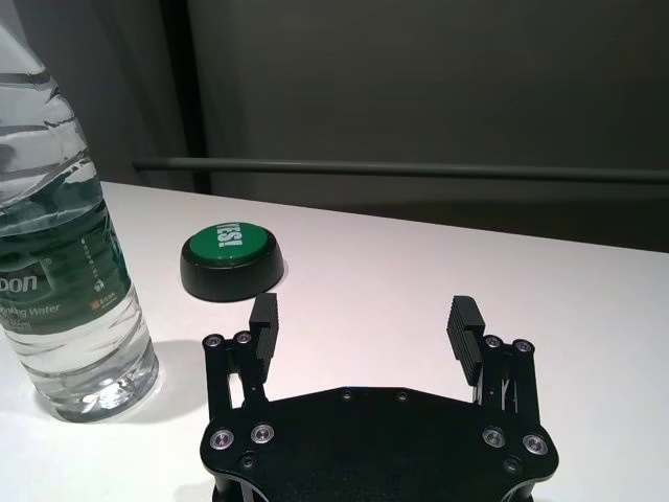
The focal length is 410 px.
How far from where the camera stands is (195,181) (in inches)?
41.96

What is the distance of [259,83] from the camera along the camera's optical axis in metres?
0.903

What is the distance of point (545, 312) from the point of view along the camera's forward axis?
31.8 centimetres

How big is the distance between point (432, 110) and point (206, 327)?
2.456 feet

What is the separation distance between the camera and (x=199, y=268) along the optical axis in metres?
0.316

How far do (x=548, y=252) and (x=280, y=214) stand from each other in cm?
27.9

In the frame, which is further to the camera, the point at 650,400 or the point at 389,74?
the point at 389,74

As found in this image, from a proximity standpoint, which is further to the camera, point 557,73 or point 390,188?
point 390,188

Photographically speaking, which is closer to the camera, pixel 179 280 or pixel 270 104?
pixel 179 280

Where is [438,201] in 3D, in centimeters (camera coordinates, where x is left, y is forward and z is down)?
(-24.0, 97.2, -12.8)

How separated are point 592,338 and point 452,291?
10.5 cm

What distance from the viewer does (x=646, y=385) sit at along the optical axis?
0.840 ft

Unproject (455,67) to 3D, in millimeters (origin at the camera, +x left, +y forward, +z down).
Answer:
(-240, 830, -381)

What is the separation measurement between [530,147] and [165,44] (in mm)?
829

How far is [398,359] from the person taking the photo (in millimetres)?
277

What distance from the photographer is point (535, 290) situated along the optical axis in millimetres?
343

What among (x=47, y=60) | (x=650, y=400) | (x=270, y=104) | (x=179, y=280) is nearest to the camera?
(x=650, y=400)

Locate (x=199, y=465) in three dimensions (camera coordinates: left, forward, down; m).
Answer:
(0.071, 0.211, 0.109)

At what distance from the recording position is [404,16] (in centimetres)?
79.2

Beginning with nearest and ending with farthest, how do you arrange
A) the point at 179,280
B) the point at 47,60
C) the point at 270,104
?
the point at 179,280
the point at 47,60
the point at 270,104

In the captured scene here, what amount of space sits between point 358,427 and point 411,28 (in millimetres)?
861

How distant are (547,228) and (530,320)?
74.2 cm

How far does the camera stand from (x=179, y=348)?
0.934 ft
